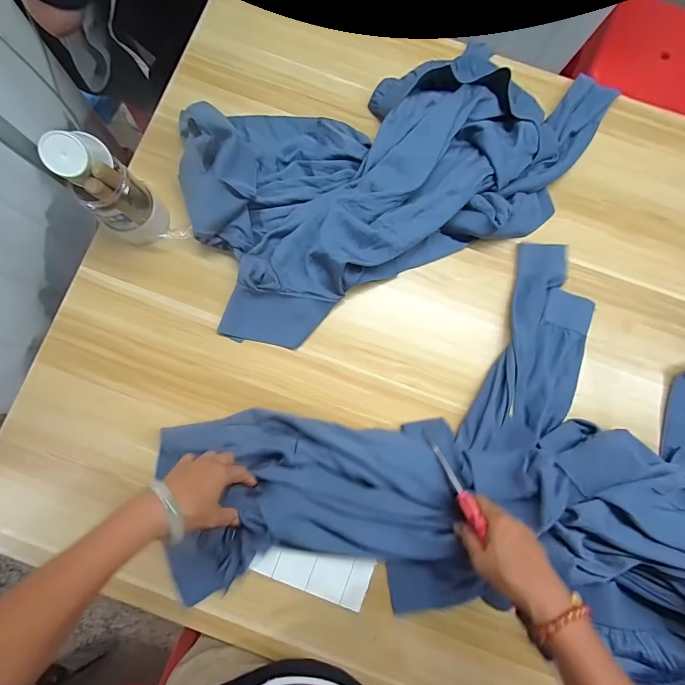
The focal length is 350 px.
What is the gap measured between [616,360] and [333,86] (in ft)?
2.102

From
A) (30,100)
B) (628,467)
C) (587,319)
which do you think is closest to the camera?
(628,467)

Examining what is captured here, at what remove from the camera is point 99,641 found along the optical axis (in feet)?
3.518

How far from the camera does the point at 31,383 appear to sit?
1.630 feet

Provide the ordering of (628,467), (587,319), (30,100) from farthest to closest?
(30,100) > (587,319) > (628,467)

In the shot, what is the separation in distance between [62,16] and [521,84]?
74.3 cm

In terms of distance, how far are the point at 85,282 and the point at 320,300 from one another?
35.3 centimetres

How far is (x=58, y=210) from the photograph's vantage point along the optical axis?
2.842 ft

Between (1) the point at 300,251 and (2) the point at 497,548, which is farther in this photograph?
(1) the point at 300,251

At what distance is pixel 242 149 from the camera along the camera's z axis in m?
0.522

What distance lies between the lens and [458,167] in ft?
1.688

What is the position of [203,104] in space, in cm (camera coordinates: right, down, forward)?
(-22.0, -37.6, 55.6)

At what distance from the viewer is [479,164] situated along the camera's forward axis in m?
0.510

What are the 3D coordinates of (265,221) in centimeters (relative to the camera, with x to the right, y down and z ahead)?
(-11.6, -18.2, 53.0)

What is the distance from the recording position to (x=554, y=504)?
44.2cm

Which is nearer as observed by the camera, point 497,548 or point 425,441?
point 497,548

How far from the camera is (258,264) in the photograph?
1.667ft

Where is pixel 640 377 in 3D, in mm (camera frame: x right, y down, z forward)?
(443, 52, 523)

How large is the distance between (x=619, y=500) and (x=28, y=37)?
1313mm

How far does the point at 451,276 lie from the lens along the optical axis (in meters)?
0.555

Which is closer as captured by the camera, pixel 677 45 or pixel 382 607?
pixel 382 607

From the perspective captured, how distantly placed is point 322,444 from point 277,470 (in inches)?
2.78

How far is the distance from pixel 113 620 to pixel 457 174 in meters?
1.526
